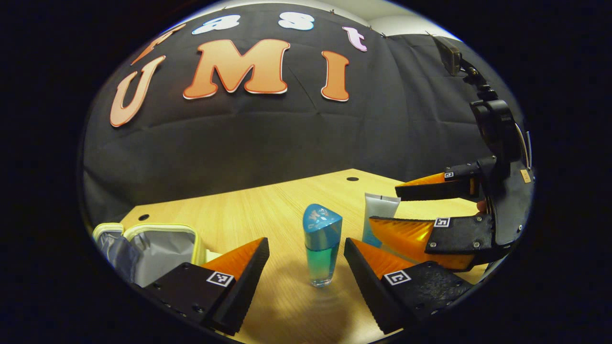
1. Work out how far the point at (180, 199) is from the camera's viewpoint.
Around 476 mm.
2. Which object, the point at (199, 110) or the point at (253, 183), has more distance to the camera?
The point at (253, 183).
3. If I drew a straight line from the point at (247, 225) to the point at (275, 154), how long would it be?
Somewhere around 359 mm.
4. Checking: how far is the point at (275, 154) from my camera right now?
Roughly 621 mm.
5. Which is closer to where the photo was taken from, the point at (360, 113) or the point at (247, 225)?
The point at (247, 225), it seems.
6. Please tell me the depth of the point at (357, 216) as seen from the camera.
389 mm, roughly.
